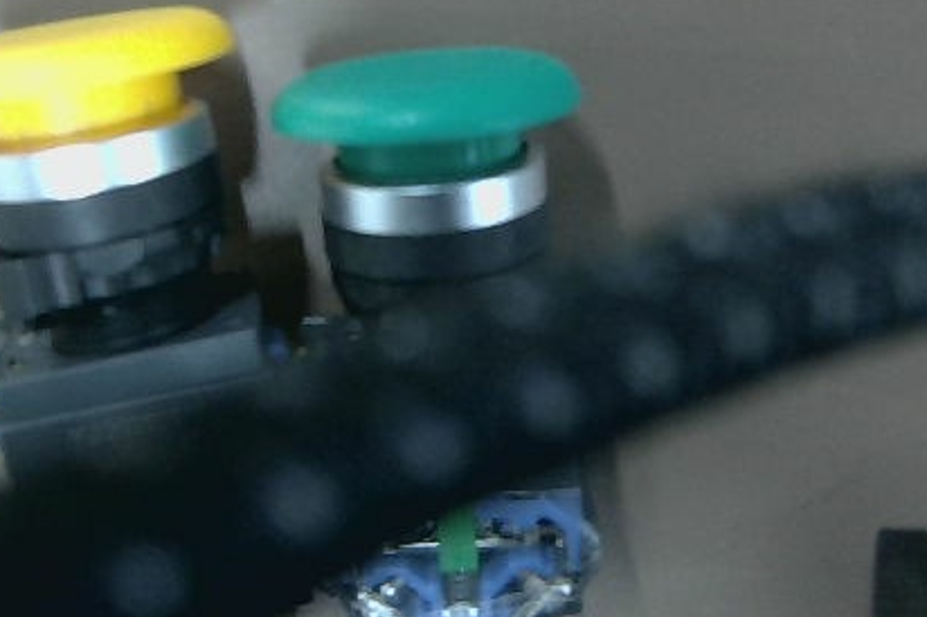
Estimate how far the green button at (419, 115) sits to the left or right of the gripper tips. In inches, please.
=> Left 0.8 in.
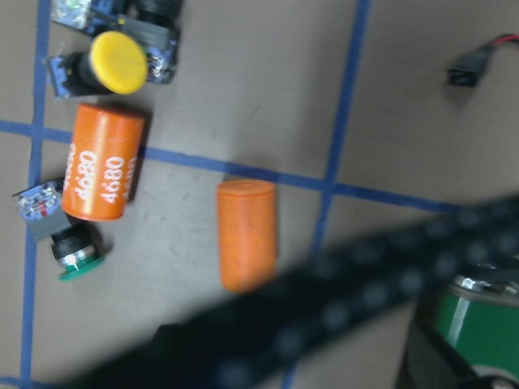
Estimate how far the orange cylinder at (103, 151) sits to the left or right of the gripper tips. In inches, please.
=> Left 5.0 in.
